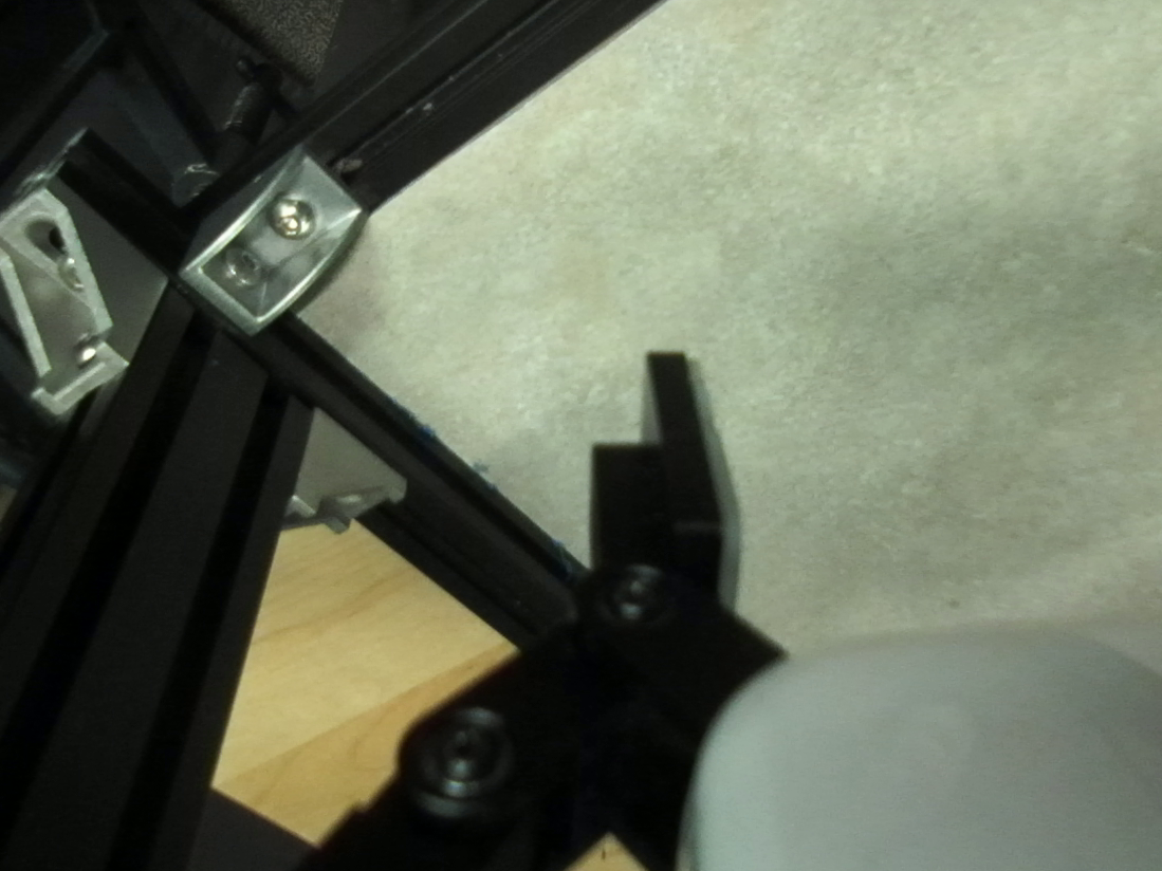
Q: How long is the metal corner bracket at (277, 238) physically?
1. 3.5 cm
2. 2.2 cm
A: 1.
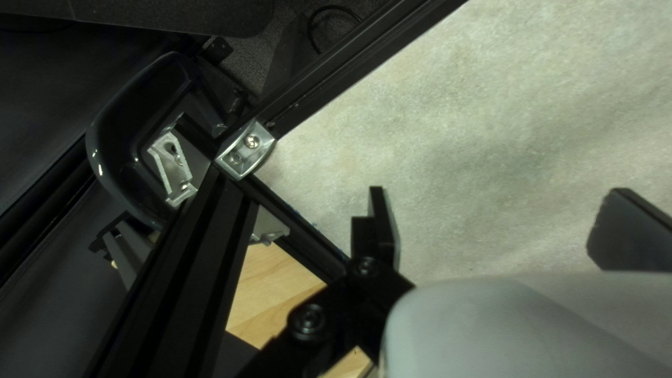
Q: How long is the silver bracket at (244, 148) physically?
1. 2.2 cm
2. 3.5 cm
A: 2.
